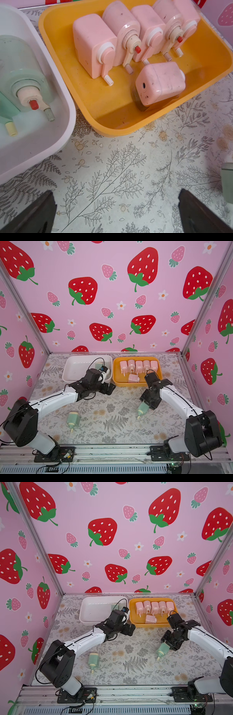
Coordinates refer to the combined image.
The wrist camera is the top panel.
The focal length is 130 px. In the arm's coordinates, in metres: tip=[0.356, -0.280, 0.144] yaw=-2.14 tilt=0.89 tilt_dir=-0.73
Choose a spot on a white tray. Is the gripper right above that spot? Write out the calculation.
White tray: at (66, 95)
Spot straight below the gripper: (103, 187)
Offset right in the picture ≈ -0.062 m
Offset up in the picture ≈ 0.108 m
Picture right, in the arm's axes = (cos(yaw), sin(yaw)) = (cos(-2.14), sin(-2.14)) = (-0.539, -0.842)
Picture up, in the arm's axes = (-sin(yaw), cos(yaw)) = (0.842, -0.539)
Move = offset right * picture right + offset up * picture up = -0.062 * (-0.539, -0.842) + 0.108 * (0.842, -0.539) = (0.124, -0.006) m
Target = tip + move = (0.356, -0.280) + (0.124, -0.006) = (0.480, -0.286) m
Distance to move = sqrt(0.124^2 + (-0.006)^2) = 0.124 m
Lined up (within 0.02 m)? 0.124 >= 0.02, so no
